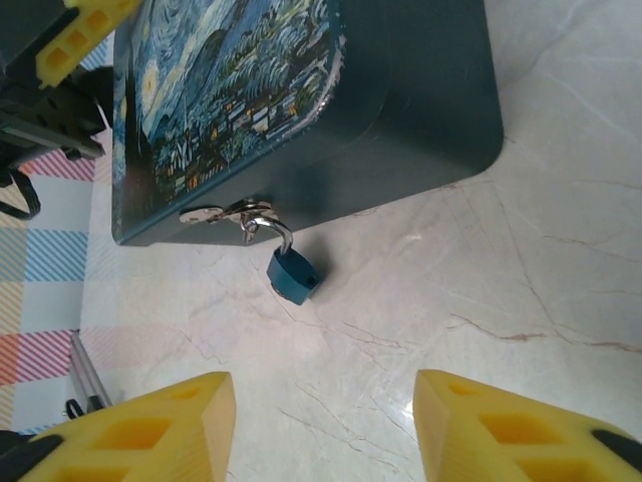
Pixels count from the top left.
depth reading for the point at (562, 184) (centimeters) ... 11.2
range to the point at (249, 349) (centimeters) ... 23.6
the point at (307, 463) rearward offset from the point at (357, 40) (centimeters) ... 11.2
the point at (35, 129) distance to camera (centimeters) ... 19.4
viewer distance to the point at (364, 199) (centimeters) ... 15.2
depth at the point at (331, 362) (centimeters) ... 18.1
